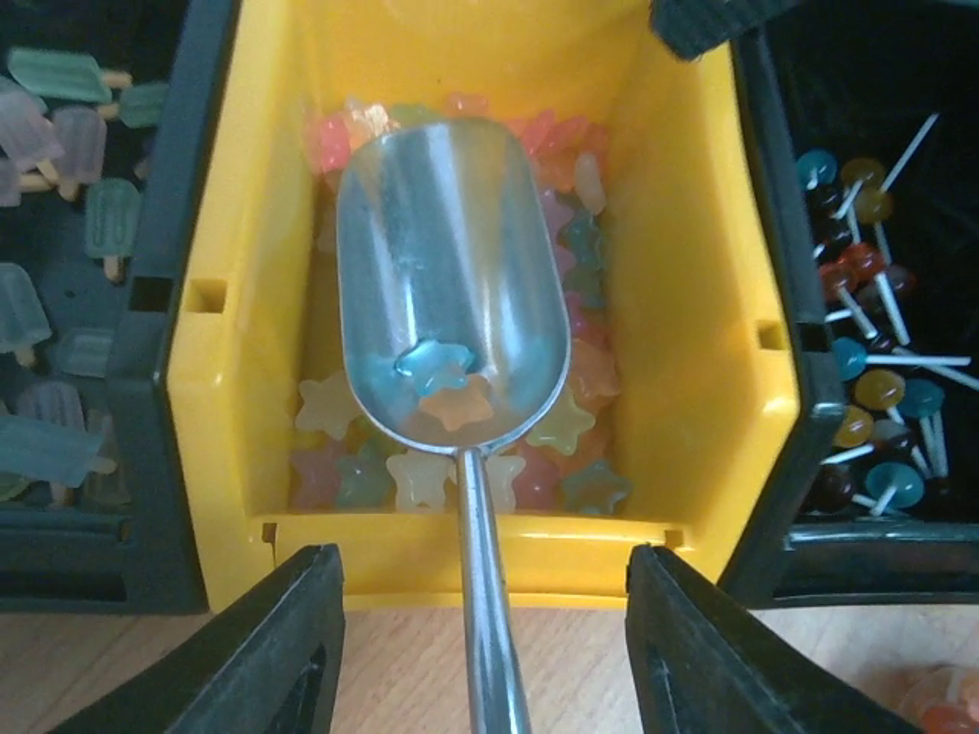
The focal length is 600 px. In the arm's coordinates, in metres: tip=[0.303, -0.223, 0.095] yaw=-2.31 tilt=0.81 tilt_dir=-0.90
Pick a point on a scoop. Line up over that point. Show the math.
Scoop: pixel (444, 291)
Spot straight below the gripper: (467, 588)
Error right in the picture ≈ -0.005 m
Error up in the picture ≈ 0.077 m
Picture right, in the arm's axes = (cos(yaw), sin(yaw)) = (cos(-2.31), sin(-2.31)) = (-0.674, -0.739)
Picture up, in the arm's axes = (-sin(yaw), cos(yaw)) = (0.739, -0.674)
Move = error right · picture right + error up · picture up = -0.005 · (-0.674, -0.739) + 0.077 · (0.739, -0.674) = (0.060, -0.048) m
Goal = tip + move = (0.303, -0.223) + (0.060, -0.048) = (0.363, -0.271) m
Distance to move = √(0.060² + (-0.048)²) = 0.077 m
Already lined up (within 0.02 m)? 0.077 ≥ 0.02, so no
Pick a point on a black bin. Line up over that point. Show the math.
Black bin: pixel (765, 551)
Spot straight below the gripper: (467, 588)
Error right in the picture ≈ 0.075 m
Error up in the picture ≈ 0.009 m
Picture right, in the arm's axes = (cos(yaw), sin(yaw)) = (cos(-2.31), sin(-2.31)) = (-0.674, -0.739)
Picture up, in the arm's axes = (-sin(yaw), cos(yaw)) = (0.739, -0.674)
Move = error right · picture right + error up · picture up = 0.075 · (-0.674, -0.739) + 0.009 · (0.739, -0.674) = (-0.044, -0.061) m
Goal = tip + move = (0.303, -0.223) + (-0.044, -0.061) = (0.259, -0.284) m
Distance to move = √((-0.044)² + (-0.061)²) = 0.075 m
Already lined up (within 0.02 m)? 0.075 ≥ 0.02, so no
